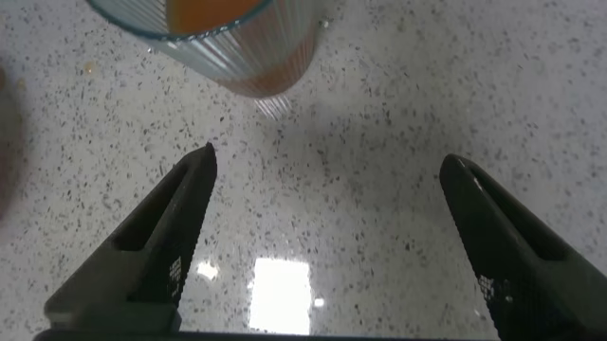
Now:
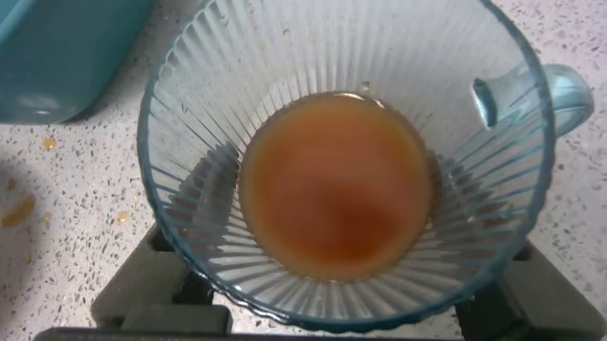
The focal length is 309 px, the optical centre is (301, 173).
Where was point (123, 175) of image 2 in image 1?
[77, 31]
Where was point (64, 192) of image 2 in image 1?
[27, 58]
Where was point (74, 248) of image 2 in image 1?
[56, 101]
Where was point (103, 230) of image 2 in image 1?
[76, 81]
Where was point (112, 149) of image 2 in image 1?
[58, 9]
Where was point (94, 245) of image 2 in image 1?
[72, 95]
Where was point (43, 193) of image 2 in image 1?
[8, 63]
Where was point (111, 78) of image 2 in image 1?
out of view
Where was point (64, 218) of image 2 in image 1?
[37, 79]
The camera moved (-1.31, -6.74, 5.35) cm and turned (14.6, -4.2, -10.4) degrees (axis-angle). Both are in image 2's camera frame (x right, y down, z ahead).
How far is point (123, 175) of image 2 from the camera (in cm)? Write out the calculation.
Match in image 1: (77, 31)
Lens distortion: small
With the camera's turn undone = (77, 31) rotated by (-14.6, 4.2, 10.4) degrees = (146, 91)
Shift in y = 91 - 175 = -84 px
Pixels from centre = 91 - 173 = -82 px
Depth = (focal length * move down - pixels from centre * move ahead) / shift = (309 * (-6.74) - (-82) * 5.35) / (-84) = (-2082.66 - (-438.7)) / (-84) = -1643.96 / (-84) = 19.6 cm
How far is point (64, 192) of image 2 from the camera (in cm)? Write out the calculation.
Match in image 1: (27, 58)
Lens distortion: small
With the camera's turn undone = (27, 58) rotated by (-14.6, 4.2, 10.4) degrees = (97, 106)
Shift in y = 106 - 192 = -86 px
Pixels from centre = 106 - 173 = -67 px
Depth = (focal length * move down - pixels from centre * move ahead) / shift = (309 * (-6.74) - (-67) * 5.35) / (-86) = (-2082.66 - (-358.45)) / (-86) = -1724.21 / (-86) = 20.0 cm
